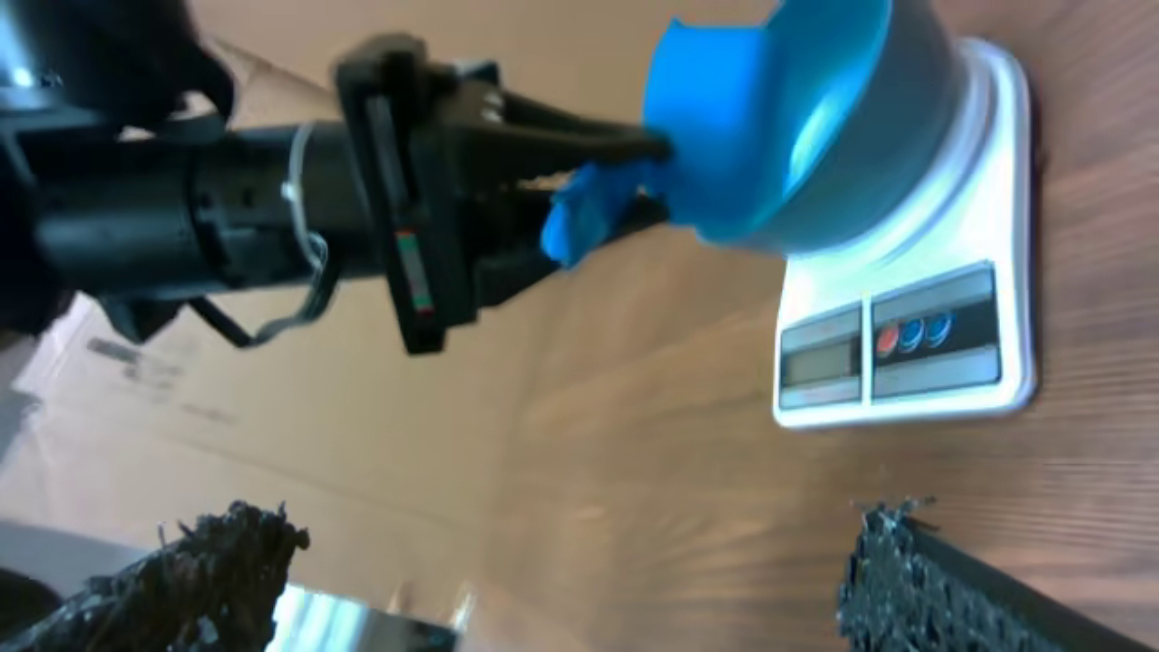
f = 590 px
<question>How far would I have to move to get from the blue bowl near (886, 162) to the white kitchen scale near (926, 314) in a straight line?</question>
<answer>2.9 inches.</answer>
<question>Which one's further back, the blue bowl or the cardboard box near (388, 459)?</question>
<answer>The cardboard box.</answer>
